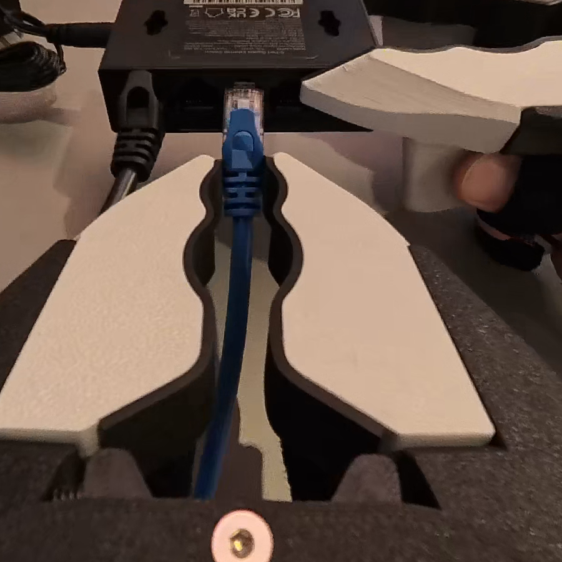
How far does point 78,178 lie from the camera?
19.0cm

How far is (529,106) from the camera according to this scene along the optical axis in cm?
12.2

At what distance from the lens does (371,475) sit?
0.065 meters

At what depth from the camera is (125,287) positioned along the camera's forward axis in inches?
3.33

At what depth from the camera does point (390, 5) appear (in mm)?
169

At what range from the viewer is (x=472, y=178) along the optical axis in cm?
14.7

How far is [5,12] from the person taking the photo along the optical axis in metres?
0.176

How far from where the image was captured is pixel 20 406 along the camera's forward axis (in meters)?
0.068
